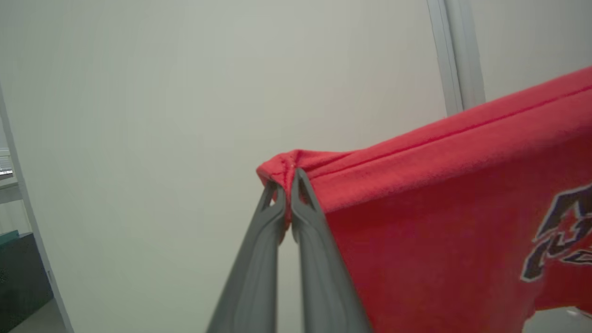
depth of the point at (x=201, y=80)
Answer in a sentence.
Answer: The distance between the lens and the point at (x=201, y=80) is 439 mm.
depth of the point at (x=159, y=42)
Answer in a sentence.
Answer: The distance between the lens and the point at (x=159, y=42) is 436 mm.
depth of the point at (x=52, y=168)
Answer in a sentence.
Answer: The distance between the lens and the point at (x=52, y=168) is 491 mm.
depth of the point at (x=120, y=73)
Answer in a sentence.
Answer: The distance between the lens and the point at (x=120, y=73) is 450 mm.
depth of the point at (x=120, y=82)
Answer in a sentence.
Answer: The distance between the lens and the point at (x=120, y=82) is 453 mm.
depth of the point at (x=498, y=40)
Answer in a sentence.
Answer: The distance between the lens and the point at (x=498, y=40) is 377 mm.
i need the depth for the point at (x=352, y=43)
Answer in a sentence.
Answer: The distance from the camera to the point at (x=352, y=43) comes out to 408 mm.
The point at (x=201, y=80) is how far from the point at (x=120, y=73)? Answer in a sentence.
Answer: The 3D distance between the point at (x=120, y=73) and the point at (x=201, y=80) comes to 176 mm.
